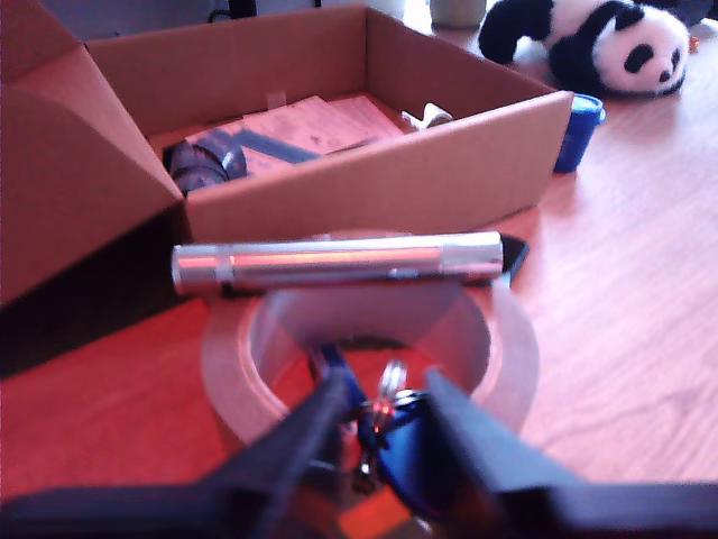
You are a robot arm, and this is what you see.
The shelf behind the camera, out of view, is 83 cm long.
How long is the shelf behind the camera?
83 cm
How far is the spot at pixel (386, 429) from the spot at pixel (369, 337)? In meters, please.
0.097 m
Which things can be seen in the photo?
Cardboard box, tape roll, silver cylinder, panda plush, blue cup, blue item with metal clasp
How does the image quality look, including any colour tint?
Soft and blurry up close, with a reddish tint
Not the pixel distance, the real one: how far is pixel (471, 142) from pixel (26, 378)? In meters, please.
0.215 m
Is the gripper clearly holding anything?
No, its jaws look open
